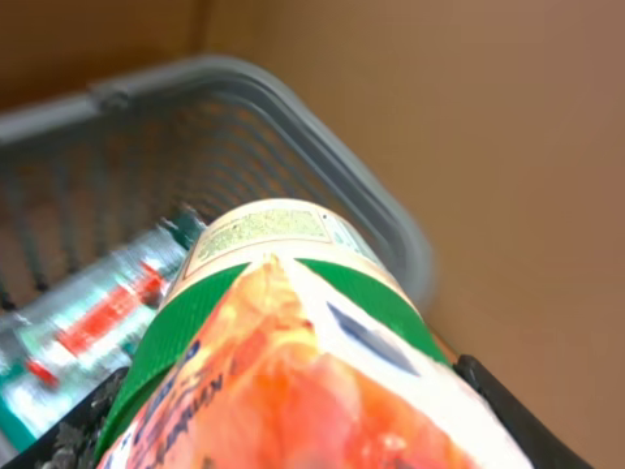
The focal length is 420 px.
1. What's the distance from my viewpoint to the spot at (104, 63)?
462 millimetres
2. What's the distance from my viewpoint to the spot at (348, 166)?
405 millimetres
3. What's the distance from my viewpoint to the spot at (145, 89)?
346 millimetres
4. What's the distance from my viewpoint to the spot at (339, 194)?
420 millimetres
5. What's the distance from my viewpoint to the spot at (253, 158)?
467 millimetres
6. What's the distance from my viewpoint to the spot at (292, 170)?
443 millimetres
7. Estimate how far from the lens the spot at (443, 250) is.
622 millimetres
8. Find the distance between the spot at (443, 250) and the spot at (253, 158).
318 millimetres
